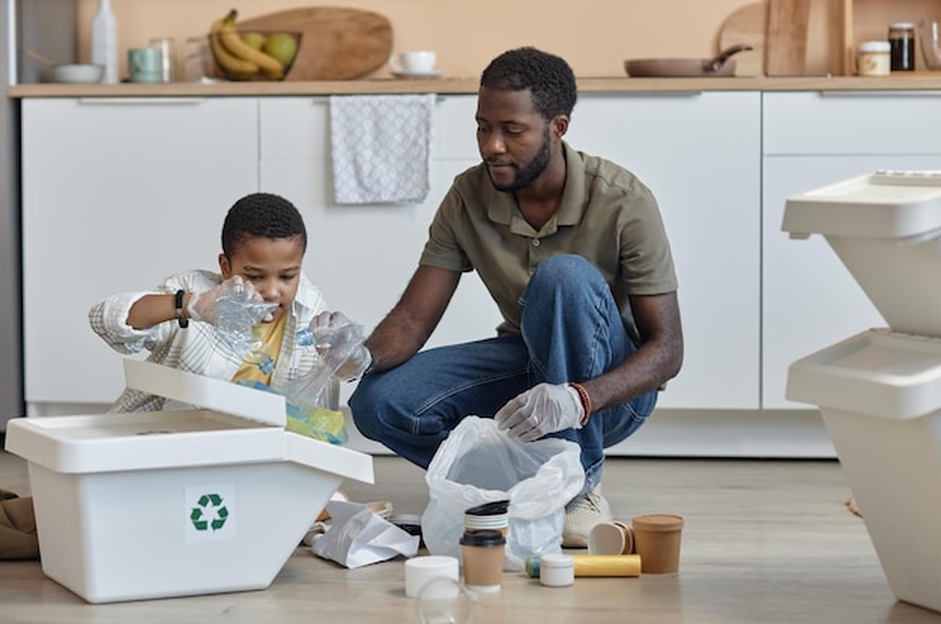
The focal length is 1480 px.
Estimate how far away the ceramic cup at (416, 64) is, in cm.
384.6
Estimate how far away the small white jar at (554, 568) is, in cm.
231.1
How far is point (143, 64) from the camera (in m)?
3.953
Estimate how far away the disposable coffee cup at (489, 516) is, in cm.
232.2
